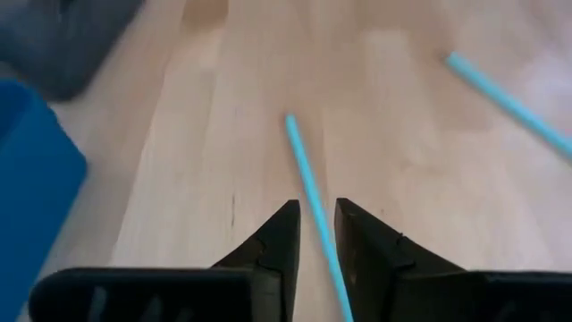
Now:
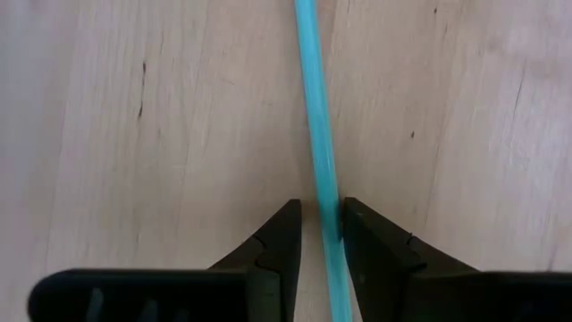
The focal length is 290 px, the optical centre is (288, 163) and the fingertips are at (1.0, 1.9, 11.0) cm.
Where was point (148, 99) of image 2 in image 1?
[237, 216]
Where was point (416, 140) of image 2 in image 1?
[384, 213]
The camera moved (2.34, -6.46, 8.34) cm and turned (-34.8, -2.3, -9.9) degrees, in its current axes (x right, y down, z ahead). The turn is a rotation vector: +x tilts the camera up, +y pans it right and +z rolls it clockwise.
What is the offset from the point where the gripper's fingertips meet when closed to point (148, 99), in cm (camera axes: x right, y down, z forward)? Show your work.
In image 1: (237, 216)
Lens distortion: small
Without the rotation = (237, 216) rotated by (34.8, 2.3, 9.9) degrees = (253, 22)
Shift in x = 253 - 148 = 105 px
Pixels from centre = 253 - 288 = -35 px
Depth = (focal length · move right - pixels from centre · move ahead) / shift = (290 · 2.34 - (-35) · 8.34) / 105 = (678.6 - (-291.9)) / 105 = 970.5 / 105 = 9.2 cm
Right of the camera = (x - centre x) · depth / focal length = (148 - 288) · 9.2 / 290 = -4.4 cm
Down from the camera = (y - centre y) · depth / focal length = (99 - 163) · 9.2 / 290 = -2.0 cm
From the fingertips = (right, down, depth) - fingertips = (-4.4, -2.0, 9.2) - (1.0, 1.9, 11.0) = (-5.4, -3.9, -1.8) cm
Between the fingers? no
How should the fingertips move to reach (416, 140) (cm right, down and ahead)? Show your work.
In image 1: (384, 213)
Lens distortion: small
Without the rotation = (384, 213) rotated by (34.8, 2.3, 9.9) degrees = (410, 48)
Shift in y = 48 - 140 = -92 px
Pixels from centre = 48 - 163 = -115 px
Depth = (focal length · move down - pixels from centre · move ahead) / shift = (290 · (-6.46) - (-115) · 8.34) / (-92) = (-1873.4 - (-959.1)) / (-92) = -914.3 / (-92) = 9.9 cm
Right of the camera = (x - centre x) · depth / focal length = (416 - 288) · 9.9 / 290 = 4.4 cm
Down from the camera = (y - centre y) · depth / focal length = (140 - 163) · 9.9 / 290 = -0.8 cm
From the fingertips = (right, down, depth) - fingertips = (4.4, -0.8, 9.9) - (1.0, 1.9, 11.0) = (3.4, -2.7, -1.1) cm
Between the fingers? no
